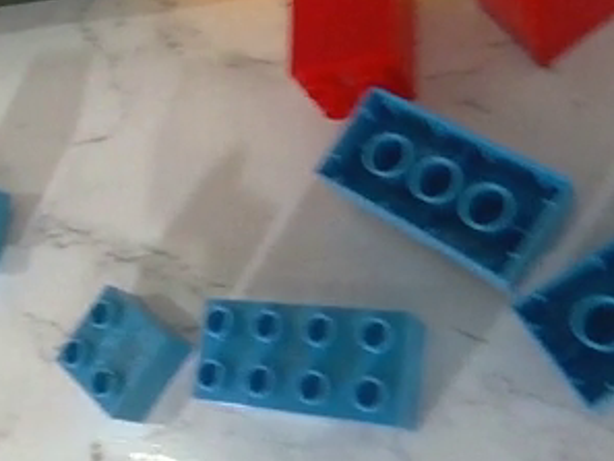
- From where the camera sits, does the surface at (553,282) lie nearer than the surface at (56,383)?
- Yes.
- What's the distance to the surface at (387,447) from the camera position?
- 23.8 centimetres.
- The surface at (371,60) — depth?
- 24.2 centimetres.
